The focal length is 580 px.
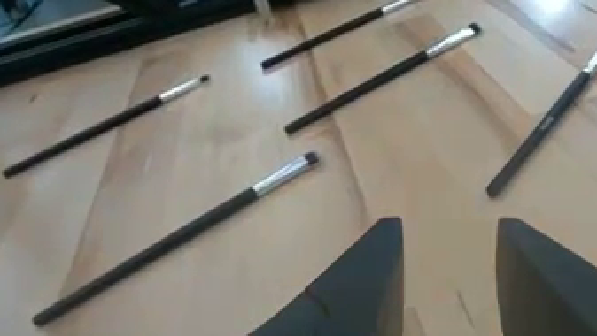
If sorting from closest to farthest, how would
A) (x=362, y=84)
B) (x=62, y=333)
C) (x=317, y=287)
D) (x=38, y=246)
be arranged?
(x=317, y=287) → (x=62, y=333) → (x=38, y=246) → (x=362, y=84)

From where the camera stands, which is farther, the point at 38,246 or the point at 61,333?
the point at 38,246

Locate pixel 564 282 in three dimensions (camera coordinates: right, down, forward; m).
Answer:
(0.036, 0.016, 0.074)

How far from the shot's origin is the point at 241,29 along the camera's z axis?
0.505 m

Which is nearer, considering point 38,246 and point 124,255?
point 124,255

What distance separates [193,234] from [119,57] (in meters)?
0.301

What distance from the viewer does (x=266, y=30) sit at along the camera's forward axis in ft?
1.586

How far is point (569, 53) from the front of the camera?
1.015ft

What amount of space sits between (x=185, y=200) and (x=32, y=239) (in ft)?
0.264

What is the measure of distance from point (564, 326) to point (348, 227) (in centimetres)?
17.9

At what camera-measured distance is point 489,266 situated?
0.669ft

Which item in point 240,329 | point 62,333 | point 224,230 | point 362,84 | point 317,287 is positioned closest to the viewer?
point 317,287

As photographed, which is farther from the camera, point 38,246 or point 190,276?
point 38,246

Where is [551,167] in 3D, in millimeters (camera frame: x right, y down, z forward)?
(110, 0, 236)

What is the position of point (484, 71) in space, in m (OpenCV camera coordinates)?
(0.109, -0.056, 0.322)

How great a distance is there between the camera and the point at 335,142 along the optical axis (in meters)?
0.307

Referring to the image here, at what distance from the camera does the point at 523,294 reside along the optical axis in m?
0.084

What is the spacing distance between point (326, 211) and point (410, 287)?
65mm

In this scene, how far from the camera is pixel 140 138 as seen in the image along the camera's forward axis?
0.381m

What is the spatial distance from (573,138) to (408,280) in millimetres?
106

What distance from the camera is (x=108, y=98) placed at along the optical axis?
456 millimetres

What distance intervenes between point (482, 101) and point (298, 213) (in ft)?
0.379

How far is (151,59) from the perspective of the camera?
50.3cm
